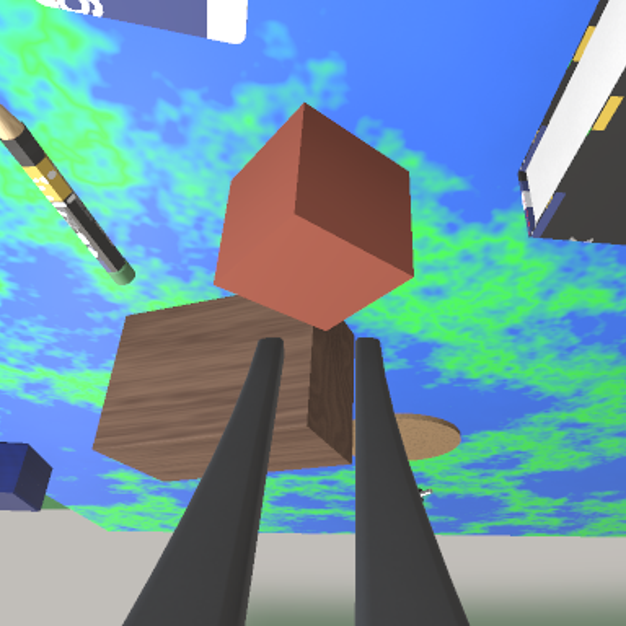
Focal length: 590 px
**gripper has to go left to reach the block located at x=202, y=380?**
Yes.

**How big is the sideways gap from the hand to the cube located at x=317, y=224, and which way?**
It comes to 0.001 m to the left.

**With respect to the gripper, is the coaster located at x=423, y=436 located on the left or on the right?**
Right!

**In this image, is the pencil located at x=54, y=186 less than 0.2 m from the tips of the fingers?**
Yes.

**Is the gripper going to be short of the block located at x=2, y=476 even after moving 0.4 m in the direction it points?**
No.

